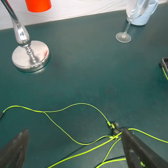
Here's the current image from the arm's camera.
how far forward along the approach axis is the earbuds at column 114, row 126 relative to the finger tips
I need it in millimeters. A rough figure will do.
approximately 104 millimeters

Does reaching the earbuds at column 114, row 126 mean moving the hand left or right?
right

